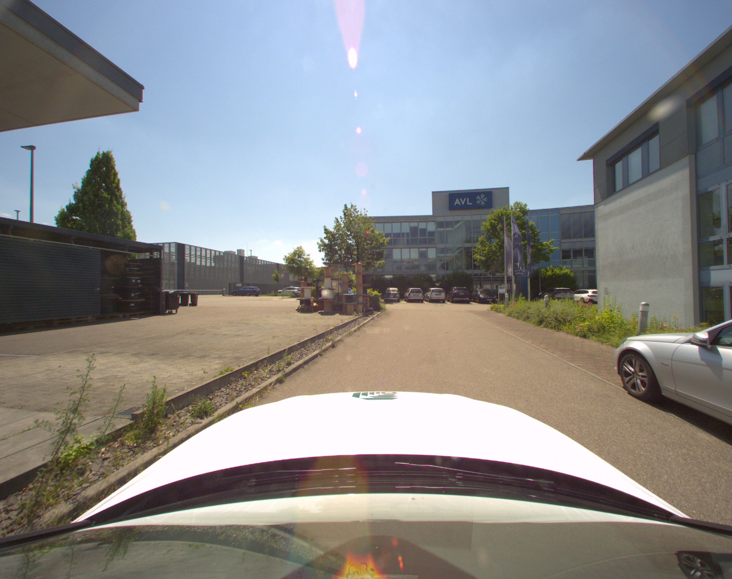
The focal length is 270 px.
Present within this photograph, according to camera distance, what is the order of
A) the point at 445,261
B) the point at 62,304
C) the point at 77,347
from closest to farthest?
1. the point at 77,347
2. the point at 62,304
3. the point at 445,261

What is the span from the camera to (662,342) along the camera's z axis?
132 inches

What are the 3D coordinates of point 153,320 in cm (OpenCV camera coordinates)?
(-988, 147, 1242)

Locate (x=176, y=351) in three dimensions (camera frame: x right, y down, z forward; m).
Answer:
(-4.32, 1.40, 6.09)

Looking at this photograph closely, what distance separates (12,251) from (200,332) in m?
6.72

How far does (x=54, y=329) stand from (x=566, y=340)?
17.6 meters

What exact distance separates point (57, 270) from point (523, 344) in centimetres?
1600

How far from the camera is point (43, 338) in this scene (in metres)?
8.18

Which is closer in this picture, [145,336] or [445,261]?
[145,336]

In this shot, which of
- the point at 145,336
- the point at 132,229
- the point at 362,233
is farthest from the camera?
the point at 362,233

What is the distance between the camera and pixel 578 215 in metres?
34.2

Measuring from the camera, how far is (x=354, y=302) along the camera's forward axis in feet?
50.0

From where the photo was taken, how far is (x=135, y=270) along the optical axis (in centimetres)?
1333

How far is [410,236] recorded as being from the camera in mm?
37977

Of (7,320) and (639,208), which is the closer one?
(7,320)

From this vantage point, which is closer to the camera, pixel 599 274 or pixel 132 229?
pixel 599 274

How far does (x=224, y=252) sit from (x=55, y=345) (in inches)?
2616

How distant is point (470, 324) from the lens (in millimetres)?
11269

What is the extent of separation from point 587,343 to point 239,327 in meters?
10.8

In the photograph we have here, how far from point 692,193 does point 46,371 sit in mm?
18430

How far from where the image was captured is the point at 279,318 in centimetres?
1312

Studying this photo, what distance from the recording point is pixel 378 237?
29585 millimetres

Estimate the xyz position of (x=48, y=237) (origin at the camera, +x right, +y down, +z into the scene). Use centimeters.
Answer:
(-1255, -194, 1064)
